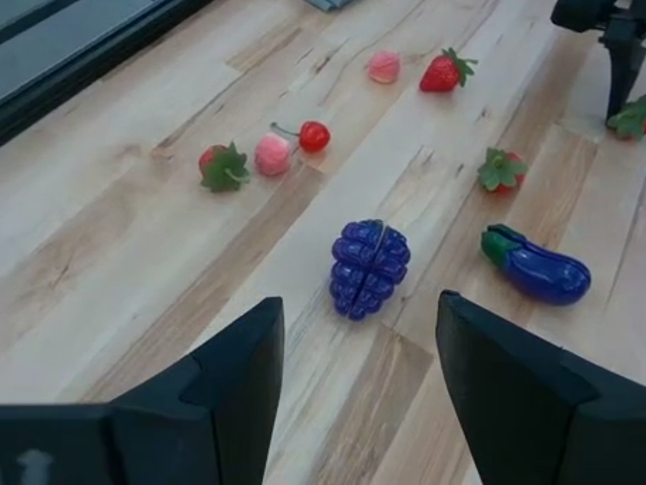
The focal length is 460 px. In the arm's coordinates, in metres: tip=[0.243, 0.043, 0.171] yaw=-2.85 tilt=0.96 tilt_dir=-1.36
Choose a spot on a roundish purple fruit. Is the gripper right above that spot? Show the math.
Roundish purple fruit: pixel (372, 253)
Going straight down, the gripper lands at: (295, 451)
Error right in the image ≈ 0.040 m
Error up in the image ≈ 0.104 m
Image right, in the arm's axes = (cos(yaw), sin(yaw)) = (cos(-2.85), sin(-2.85)) = (-0.958, -0.287)
Image up, in the arm's axes = (-sin(yaw), cos(yaw)) = (0.287, -0.958)
Move = error right × image right + error up × image up = 0.040 × (-0.958, -0.287) + 0.104 × (0.287, -0.958) = (-0.008, -0.111) m
New position = tip + move = (0.243, 0.043) + (-0.008, -0.111) = (0.235, -0.068) m
Distance to move = √((-0.008)² + (-0.111)²) = 0.111 m
Lined up (within 0.02 m)? 0.111 ≥ 0.02, so no
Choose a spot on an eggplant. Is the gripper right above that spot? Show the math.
Eggplant: pixel (544, 273)
Going straight down, the gripper lands at: (295, 451)
Error right in the image ≈ 0.159 m
Error up in the image ≈ 0.105 m
Image right, in the arm's axes = (cos(yaw), sin(yaw)) = (cos(-2.85), sin(-2.85)) = (-0.958, -0.287)
Image up, in the arm's axes = (-sin(yaw), cos(yaw)) = (0.287, -0.958)
Move = error right × image right + error up × image up = 0.159 × (-0.958, -0.287) + 0.105 × (0.287, -0.958) = (-0.122, -0.146) m
New position = tip + move = (0.243, 0.043) + (-0.122, -0.146) = (0.121, -0.103) m
Distance to move = √((-0.122)² + (-0.146)²) = 0.190 m
Lined up (within 0.02 m)? 0.190 ≥ 0.02, so no
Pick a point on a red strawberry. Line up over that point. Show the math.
Red strawberry: pixel (447, 72)
Going straight down, the gripper lands at: (295, 451)
Error right in the image ≈ 0.124 m
Error up in the image ≈ 0.307 m
Image right, in the arm's axes = (cos(yaw), sin(yaw)) = (cos(-2.85), sin(-2.85)) = (-0.958, -0.287)
Image up, in the arm's axes = (-sin(yaw), cos(yaw)) = (0.287, -0.958)
Move = error right × image right + error up × image up = 0.124 × (-0.958, -0.287) + 0.307 × (0.287, -0.958) = (-0.031, -0.330) m
New position = tip + move = (0.243, 0.043) + (-0.031, -0.330) = (0.212, -0.287) m
Distance to move = √((-0.031)² + (-0.330)²) = 0.331 m
Lined up already (within 0.02 m)? 0.331 ≥ 0.02, so no
